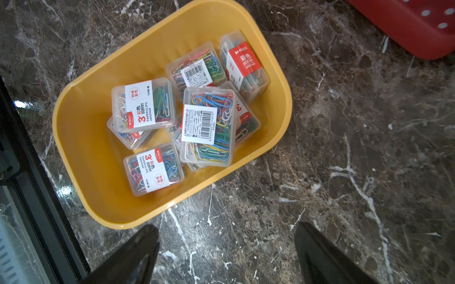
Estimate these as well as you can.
> What is the forward (approach-axis) distance from the jaw tips to the storage box seen at (93, 155)?
The gripper's remaining advance to be level with the storage box seen at (93, 155) is 105 mm.
> Should the TCP slide left or right to align with the storage box seen at (93, 155)?
To grasp the storage box seen at (93, 155), the jaws have to slide left.
